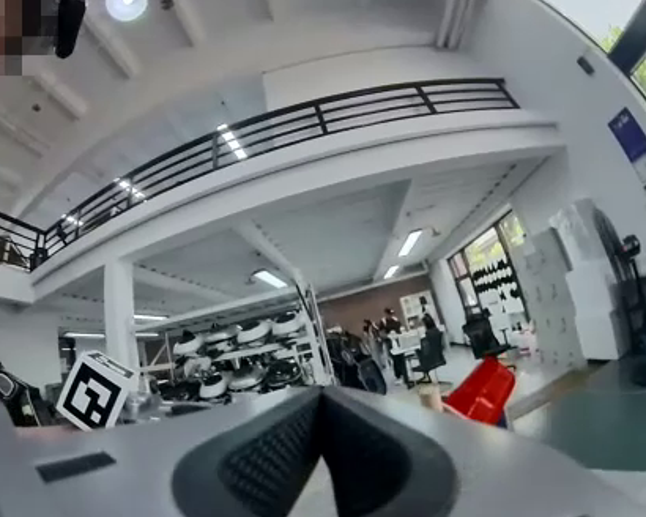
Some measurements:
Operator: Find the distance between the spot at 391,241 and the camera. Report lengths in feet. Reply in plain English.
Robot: Maybe 14.2 feet.
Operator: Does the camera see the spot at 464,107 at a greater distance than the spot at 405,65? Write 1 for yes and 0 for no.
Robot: 0
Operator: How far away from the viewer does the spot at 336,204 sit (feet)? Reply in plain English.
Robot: It's about 9.4 feet away.
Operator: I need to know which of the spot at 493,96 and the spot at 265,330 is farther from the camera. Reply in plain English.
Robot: The spot at 493,96 is further away.
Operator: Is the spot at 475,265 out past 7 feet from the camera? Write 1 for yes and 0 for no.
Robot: 1
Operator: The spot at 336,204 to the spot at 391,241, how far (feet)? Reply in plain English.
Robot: I'd say 6.1 feet.
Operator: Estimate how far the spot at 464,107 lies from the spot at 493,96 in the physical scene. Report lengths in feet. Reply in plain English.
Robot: I'd say 2.1 feet.
